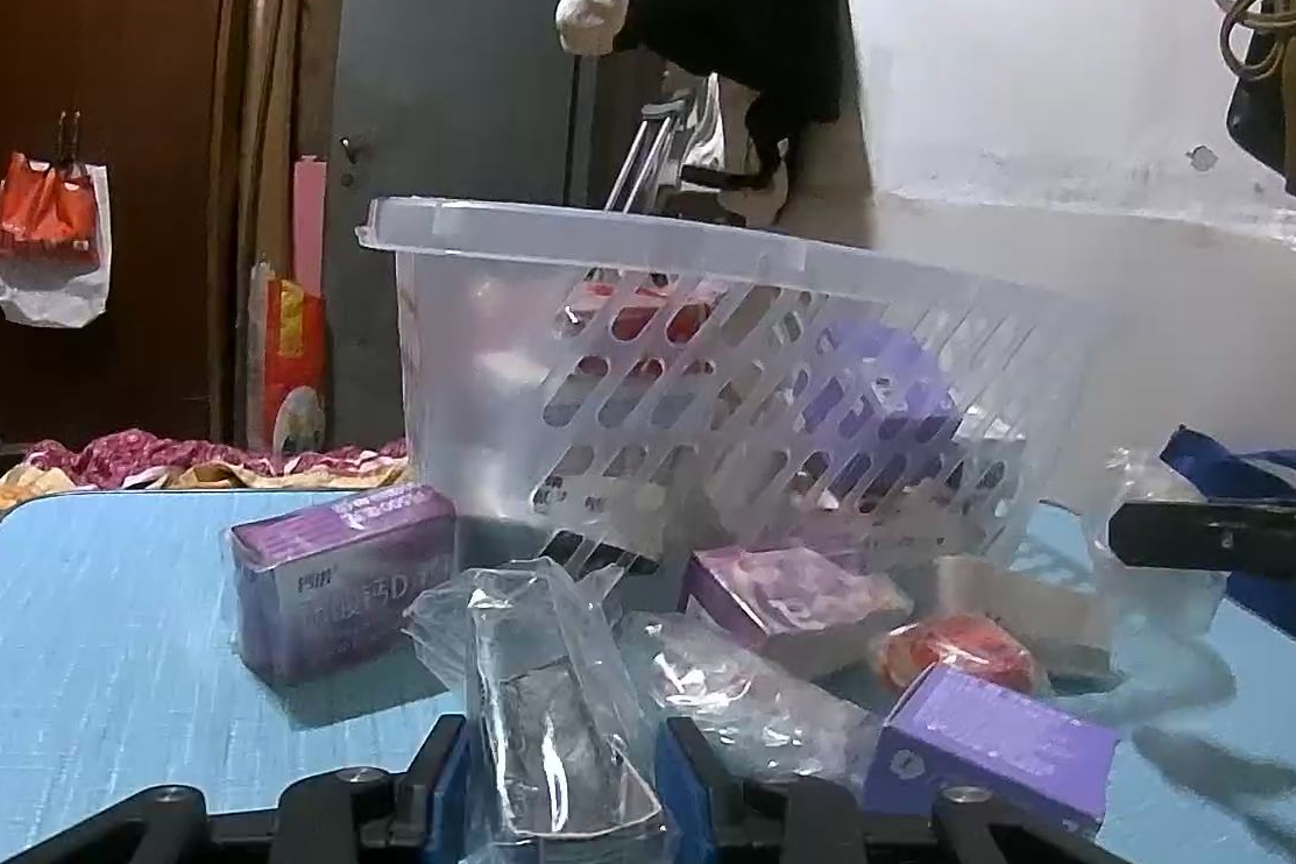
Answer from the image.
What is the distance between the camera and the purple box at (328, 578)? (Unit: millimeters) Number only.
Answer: 228
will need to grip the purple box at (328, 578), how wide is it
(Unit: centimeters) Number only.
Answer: 4.5
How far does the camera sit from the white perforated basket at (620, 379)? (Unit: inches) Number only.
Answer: 9.7
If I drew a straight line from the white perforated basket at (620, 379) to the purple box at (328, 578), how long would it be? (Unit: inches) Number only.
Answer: 3.9
